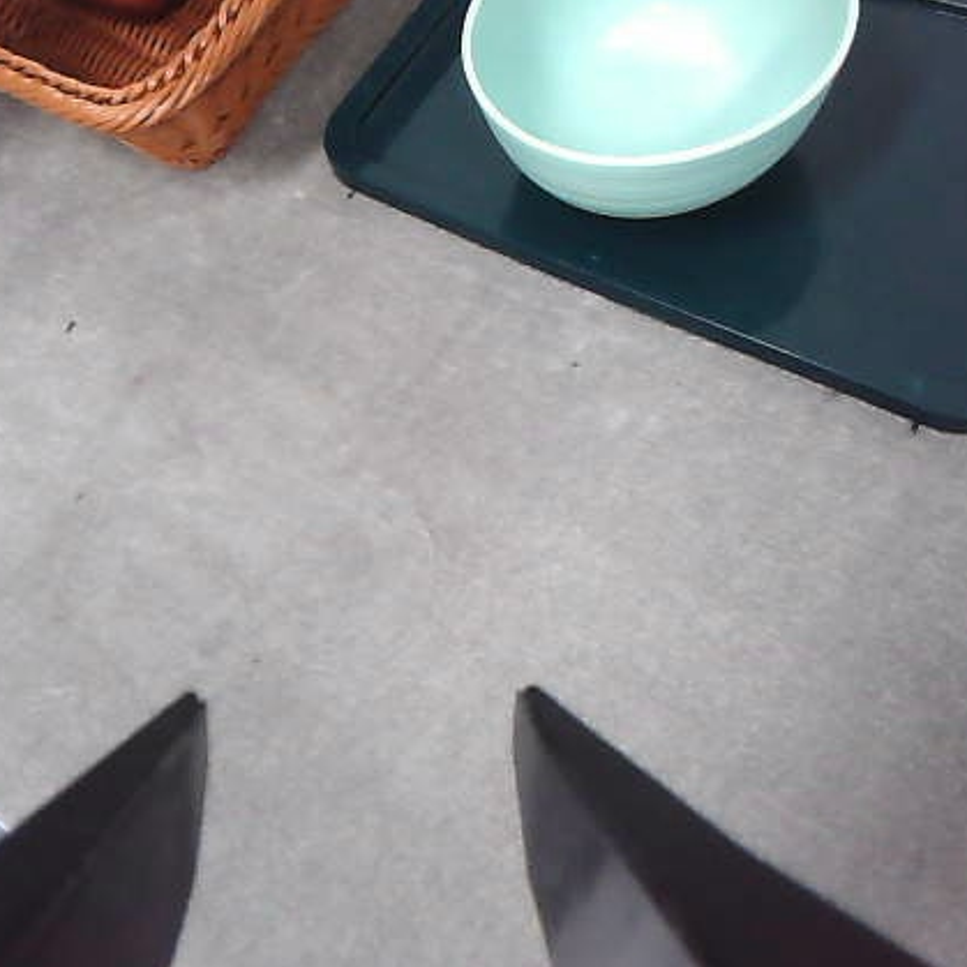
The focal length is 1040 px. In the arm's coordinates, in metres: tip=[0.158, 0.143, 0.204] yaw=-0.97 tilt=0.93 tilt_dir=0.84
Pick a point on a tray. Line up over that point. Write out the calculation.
Tray: at (894, 268)
Where the gripper would land: (560, 919)
Error right in the image ≈ 0.123 m
Error up in the image ≈ 0.188 m
Image right, in the arm's axes = (cos(yaw), sin(yaw)) = (cos(-0.97), sin(-0.97)) = (0.565, -0.825)
Image up, in the arm's axes = (-sin(yaw), cos(yaw)) = (0.825, 0.565)
Move = error right * image right + error up * image up = 0.123 * (0.565, -0.825) + 0.188 * (0.825, 0.565) = (0.225, 0.005) m
Goal = tip + move = (0.158, 0.143) + (0.225, 0.005) = (0.383, 0.148) m
Length of the move = sqrt(0.225^2 + 0.005^2) = 0.225 m
Lined up before moving (within 0.02 m)? 0.225 >= 0.02, so no
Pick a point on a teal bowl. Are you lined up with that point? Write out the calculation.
Teal bowl: at (647, 61)
Where the gripper would land: (560, 919)
Error right in the image ≈ 0.060 m
Error up in the image ≈ 0.287 m
Image right, in the arm's axes = (cos(yaw), sin(yaw)) = (cos(-0.97), sin(-0.97)) = (0.565, -0.825)
Image up, in the arm's axes = (-sin(yaw), cos(yaw)) = (0.825, 0.565)
Move = error right * image right + error up * image up = 0.060 * (0.565, -0.825) + 0.287 * (0.825, 0.565) = (0.271, 0.113) m
Goal = tip + move = (0.158, 0.143) + (0.271, 0.113) = (0.429, 0.256) m
Length of the move = sqrt(0.271^2 + 0.113^2) = 0.294 m
Lined up (within 0.02 m)? 0.294 >= 0.02, so no
